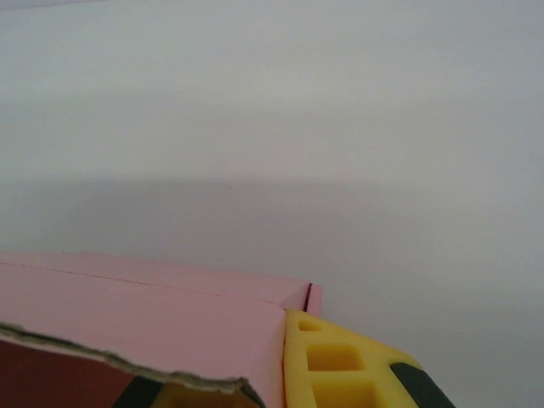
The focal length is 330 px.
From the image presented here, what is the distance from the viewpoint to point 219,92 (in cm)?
29.1

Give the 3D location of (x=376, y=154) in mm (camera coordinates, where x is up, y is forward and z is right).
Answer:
(35, 236, 73)

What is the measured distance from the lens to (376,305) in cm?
18.3

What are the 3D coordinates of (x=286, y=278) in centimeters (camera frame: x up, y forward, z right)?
(-4.4, 19.7, 0.7)

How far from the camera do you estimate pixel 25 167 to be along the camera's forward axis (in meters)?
0.271

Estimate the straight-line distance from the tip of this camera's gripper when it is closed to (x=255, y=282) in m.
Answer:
0.095

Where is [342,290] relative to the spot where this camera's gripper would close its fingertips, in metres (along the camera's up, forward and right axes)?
(-0.014, 0.096, 0.038)

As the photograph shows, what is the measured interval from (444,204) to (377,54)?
0.516 ft

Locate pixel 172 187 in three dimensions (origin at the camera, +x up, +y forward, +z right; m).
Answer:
(0.012, 0.243, -0.074)

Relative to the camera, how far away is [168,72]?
0.315 meters

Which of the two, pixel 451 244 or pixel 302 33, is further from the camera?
pixel 302 33

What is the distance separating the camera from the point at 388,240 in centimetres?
20.1

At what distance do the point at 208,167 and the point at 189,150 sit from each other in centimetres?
2.4

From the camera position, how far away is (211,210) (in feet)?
0.748

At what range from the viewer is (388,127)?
24.7cm

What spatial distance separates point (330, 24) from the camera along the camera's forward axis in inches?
12.78

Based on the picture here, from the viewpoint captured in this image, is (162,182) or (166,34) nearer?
(162,182)

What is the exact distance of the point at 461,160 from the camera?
0.225 meters

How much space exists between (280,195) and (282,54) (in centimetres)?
15.6

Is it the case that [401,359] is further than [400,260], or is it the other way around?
[400,260]

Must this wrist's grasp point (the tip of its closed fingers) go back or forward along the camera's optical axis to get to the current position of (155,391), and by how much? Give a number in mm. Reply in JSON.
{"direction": "back", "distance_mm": 37}

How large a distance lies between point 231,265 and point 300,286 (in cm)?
4.6

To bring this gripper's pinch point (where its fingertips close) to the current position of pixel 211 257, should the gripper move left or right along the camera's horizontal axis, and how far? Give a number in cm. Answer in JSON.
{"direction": "left", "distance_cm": 4.0}

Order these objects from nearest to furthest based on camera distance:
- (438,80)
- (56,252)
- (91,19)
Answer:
(56,252) → (438,80) → (91,19)

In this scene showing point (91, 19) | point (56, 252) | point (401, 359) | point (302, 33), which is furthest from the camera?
point (91, 19)

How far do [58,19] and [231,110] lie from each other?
29.0cm

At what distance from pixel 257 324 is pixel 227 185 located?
0.163 m
